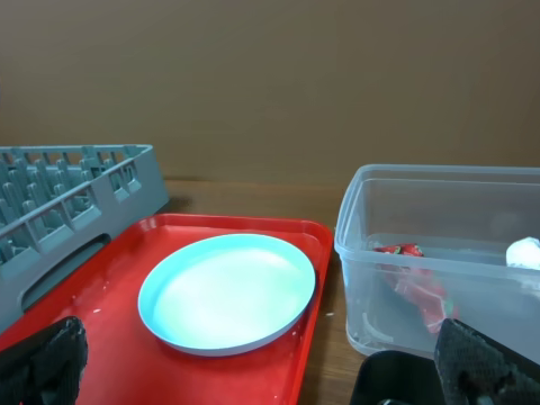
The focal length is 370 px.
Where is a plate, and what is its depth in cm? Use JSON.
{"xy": [225, 293], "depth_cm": 39.5}
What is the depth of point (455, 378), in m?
0.086
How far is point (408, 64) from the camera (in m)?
0.507
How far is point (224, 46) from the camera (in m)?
0.586
